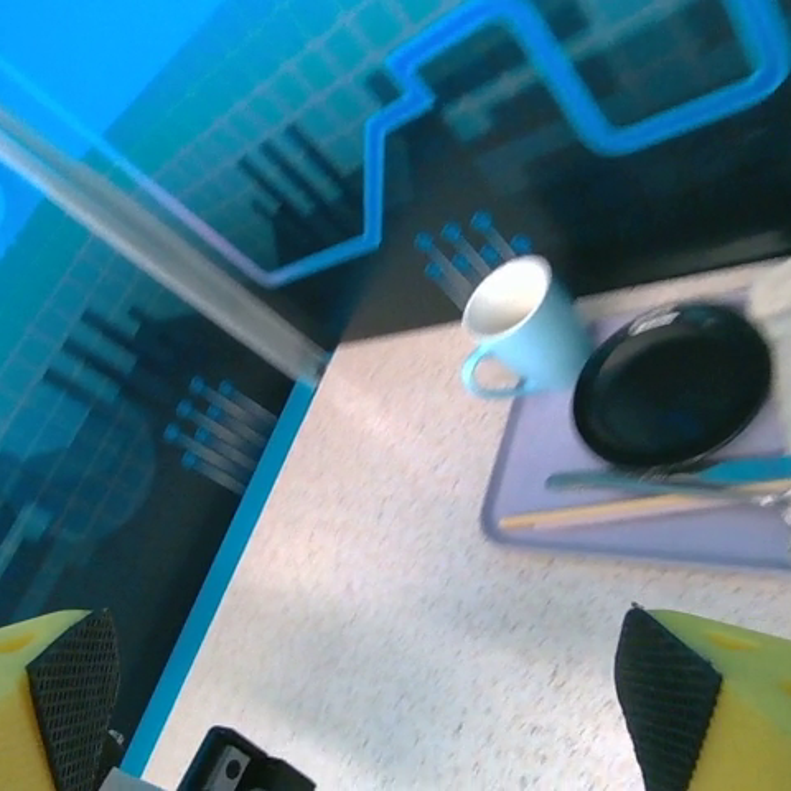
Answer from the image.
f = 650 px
Seen from the wrist camera, if a straight sideways move brings the gripper against the pale blue mug, which side of the pale blue mug, right or left, gets touched?
(a) left (b) right
a

In a right-to-left scan of the image, is the pale blue mug met after or before the midpoint?
(a) after (b) before
b

